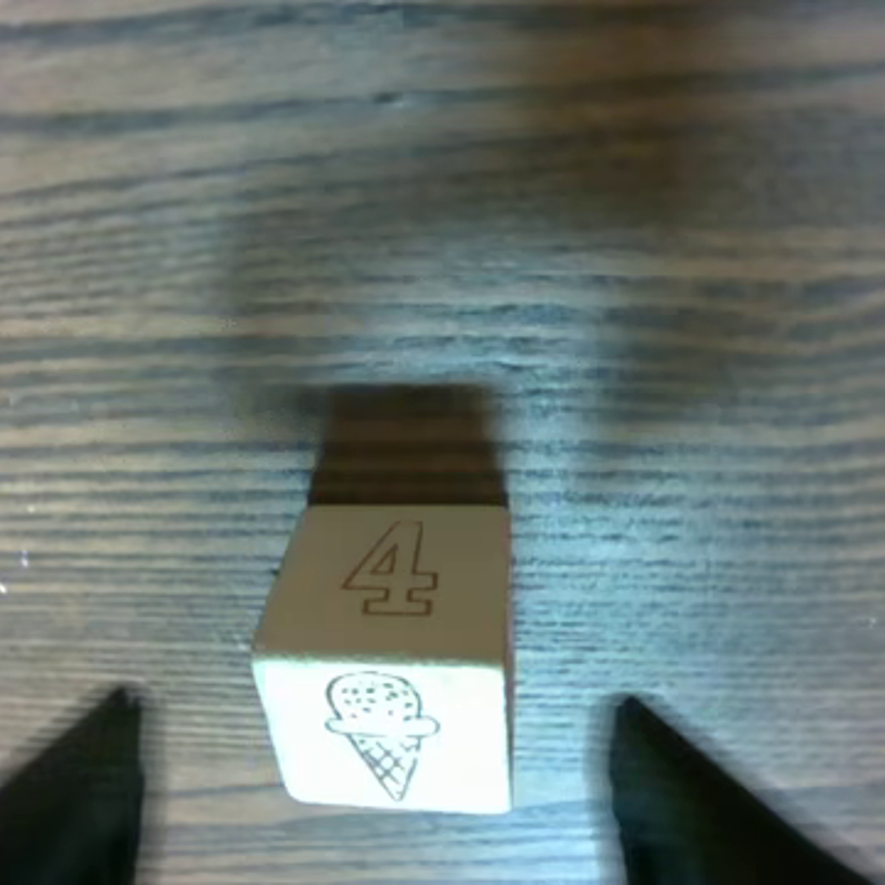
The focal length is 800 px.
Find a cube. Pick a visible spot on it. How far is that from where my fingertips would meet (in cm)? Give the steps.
Where the fingertips would meet: at (394, 732), depth ≈ 9.5 cm
Cube: at (384, 640), depth ≈ 9.3 cm
Ahead = object depth - fingertip depth = 9.3 - 9.5 = -0.2 cm
Right of the fingertips ≈ -0.1 cm
Down from the fingertips ≈ -1.2 cm
Total distance = √(ahead² + right² + down²) = √((-0.2)² + (-0.1)² + (-1.2)²) = 1.2 cm
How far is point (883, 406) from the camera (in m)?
0.098
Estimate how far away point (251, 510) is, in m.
0.120
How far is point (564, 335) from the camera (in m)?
0.098
